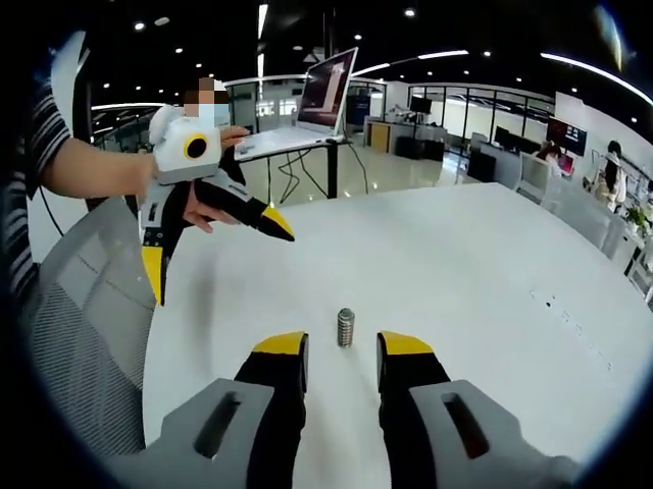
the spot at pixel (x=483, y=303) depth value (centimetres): 24.8
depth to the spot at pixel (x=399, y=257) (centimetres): 34.3
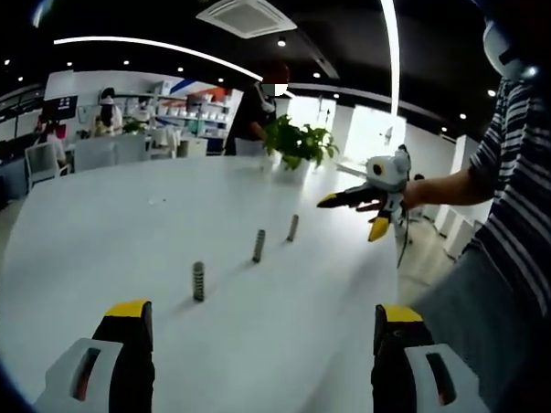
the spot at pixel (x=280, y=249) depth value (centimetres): 36.7
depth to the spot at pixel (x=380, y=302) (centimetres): 26.2
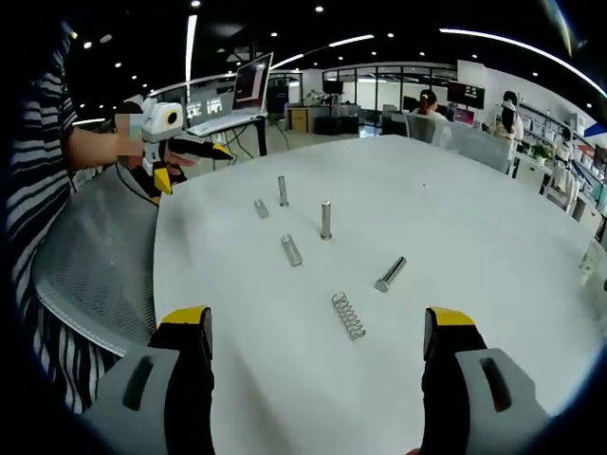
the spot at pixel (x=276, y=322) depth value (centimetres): 18.5
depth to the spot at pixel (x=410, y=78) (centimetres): 404.7
